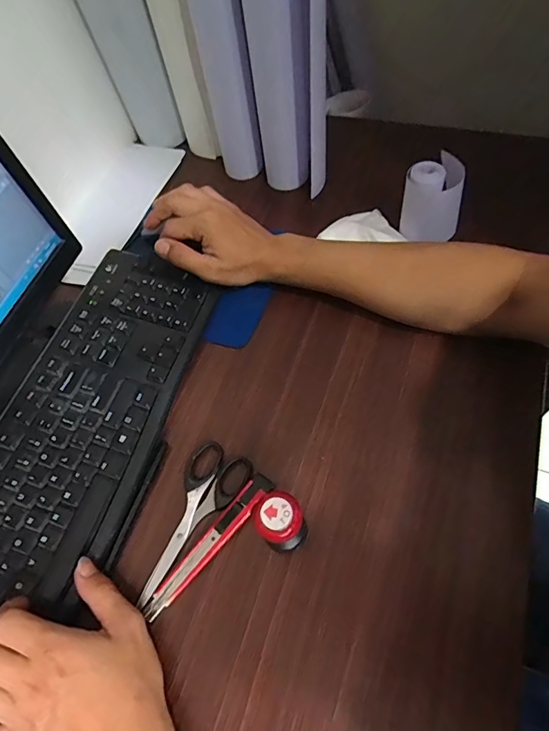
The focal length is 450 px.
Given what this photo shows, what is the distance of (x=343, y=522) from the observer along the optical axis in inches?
15.47

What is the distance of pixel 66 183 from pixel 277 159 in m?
0.321

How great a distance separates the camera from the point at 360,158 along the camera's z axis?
0.551 m

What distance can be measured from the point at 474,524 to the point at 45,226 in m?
0.521

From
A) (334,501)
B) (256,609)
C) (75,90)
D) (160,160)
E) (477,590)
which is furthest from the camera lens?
(160,160)

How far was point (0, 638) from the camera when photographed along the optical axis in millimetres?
304

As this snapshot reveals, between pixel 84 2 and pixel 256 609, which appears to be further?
pixel 84 2

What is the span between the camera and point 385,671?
0.370 meters

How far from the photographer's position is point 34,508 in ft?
1.287

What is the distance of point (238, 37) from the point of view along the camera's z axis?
0.464 meters

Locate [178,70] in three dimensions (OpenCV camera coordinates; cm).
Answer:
(-11.9, -36.4, 55.0)

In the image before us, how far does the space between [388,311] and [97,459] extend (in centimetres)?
32.2

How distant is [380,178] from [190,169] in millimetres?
287

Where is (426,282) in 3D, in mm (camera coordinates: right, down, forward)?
(146, -79, 427)

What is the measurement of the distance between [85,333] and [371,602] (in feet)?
1.249

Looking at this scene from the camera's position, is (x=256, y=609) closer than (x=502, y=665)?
Yes

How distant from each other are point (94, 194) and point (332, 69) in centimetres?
47.0

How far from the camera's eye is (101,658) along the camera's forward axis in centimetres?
31.1

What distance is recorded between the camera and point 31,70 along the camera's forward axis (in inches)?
20.79

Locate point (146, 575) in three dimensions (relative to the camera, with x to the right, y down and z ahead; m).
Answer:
(-0.108, 0.178, 0.376)

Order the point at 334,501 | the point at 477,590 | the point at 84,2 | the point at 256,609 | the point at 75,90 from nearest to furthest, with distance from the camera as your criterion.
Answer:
the point at 256,609 → the point at 334,501 → the point at 477,590 → the point at 84,2 → the point at 75,90

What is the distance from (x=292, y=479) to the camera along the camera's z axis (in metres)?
0.407

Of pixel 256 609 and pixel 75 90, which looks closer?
pixel 256 609
